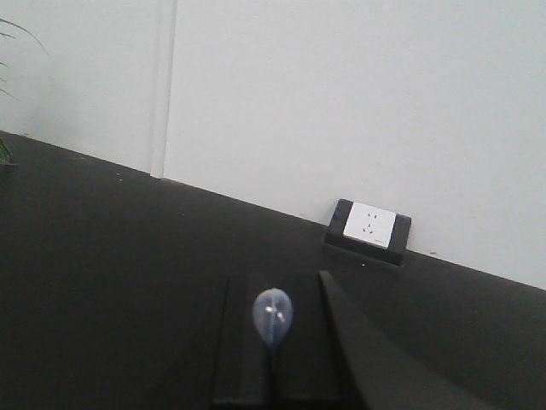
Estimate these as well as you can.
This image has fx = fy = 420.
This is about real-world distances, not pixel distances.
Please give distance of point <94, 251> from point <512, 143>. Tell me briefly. I get 28.6 inches.
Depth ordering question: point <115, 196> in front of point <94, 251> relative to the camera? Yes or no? No.
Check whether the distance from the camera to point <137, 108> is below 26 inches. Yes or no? No.
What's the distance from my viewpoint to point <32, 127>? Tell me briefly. Estimated at 43.1 inches.
